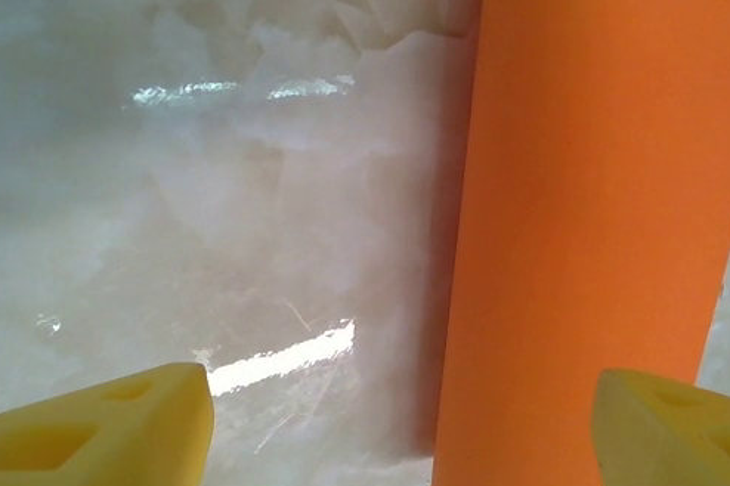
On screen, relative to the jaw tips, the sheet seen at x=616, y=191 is higher.
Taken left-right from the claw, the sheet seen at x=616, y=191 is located 4.8cm to the right.
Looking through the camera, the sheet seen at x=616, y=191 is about 13.1cm away.
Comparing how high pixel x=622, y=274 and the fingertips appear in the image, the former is higher.
